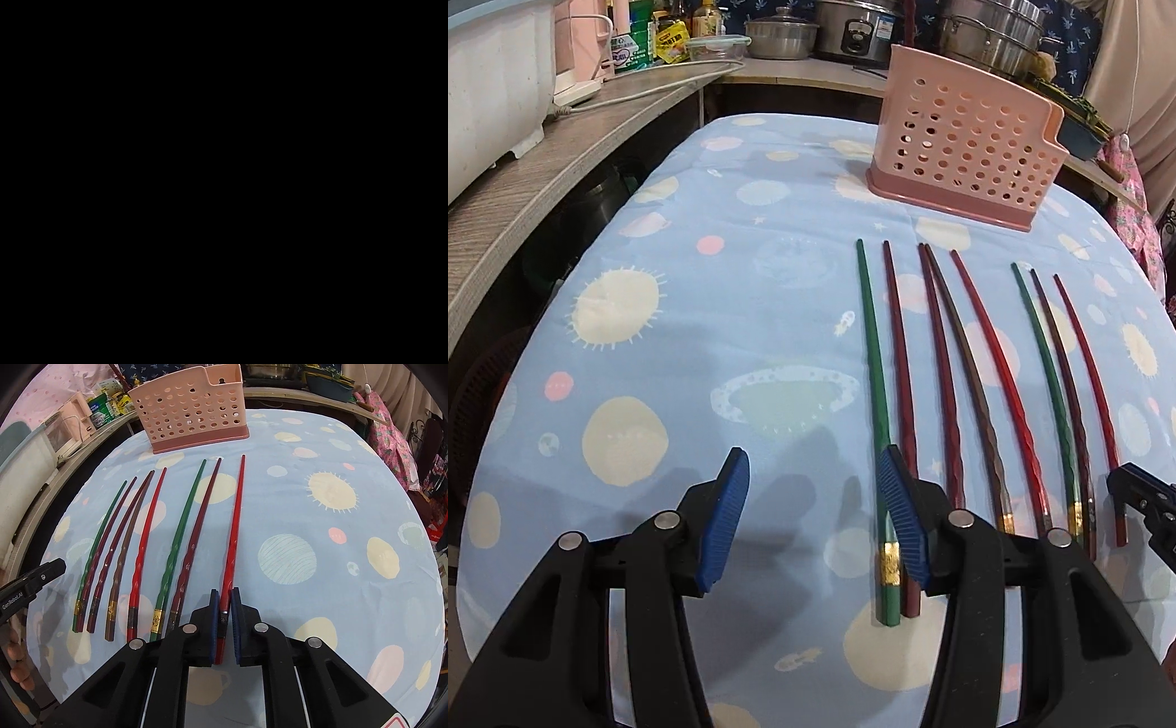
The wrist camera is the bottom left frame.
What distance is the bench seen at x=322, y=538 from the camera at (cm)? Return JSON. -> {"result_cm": 13.8}
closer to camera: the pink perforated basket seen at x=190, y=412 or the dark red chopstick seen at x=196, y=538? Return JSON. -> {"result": "dark red chopstick"}
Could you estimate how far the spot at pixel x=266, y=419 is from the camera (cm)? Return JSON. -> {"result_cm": 29.7}
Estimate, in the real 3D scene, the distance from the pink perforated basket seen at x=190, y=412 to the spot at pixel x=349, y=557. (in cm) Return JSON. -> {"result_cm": 29.2}
